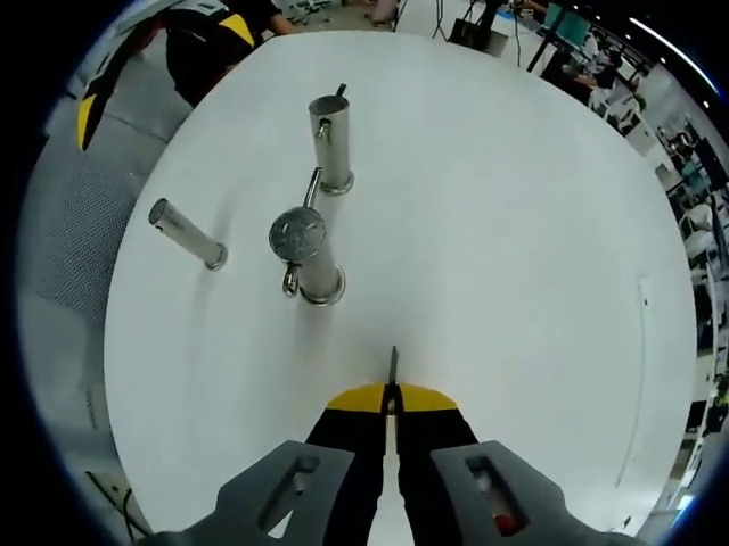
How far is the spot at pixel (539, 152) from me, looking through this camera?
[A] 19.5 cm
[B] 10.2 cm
A
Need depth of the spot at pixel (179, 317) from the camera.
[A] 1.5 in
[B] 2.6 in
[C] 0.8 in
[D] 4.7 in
D
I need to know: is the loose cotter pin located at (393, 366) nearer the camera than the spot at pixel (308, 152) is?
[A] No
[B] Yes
B
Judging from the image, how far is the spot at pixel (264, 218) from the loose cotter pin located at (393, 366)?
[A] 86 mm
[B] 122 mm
B
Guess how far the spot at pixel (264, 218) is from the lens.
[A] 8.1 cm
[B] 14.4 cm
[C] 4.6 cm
B
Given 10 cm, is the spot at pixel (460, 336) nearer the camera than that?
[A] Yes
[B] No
B
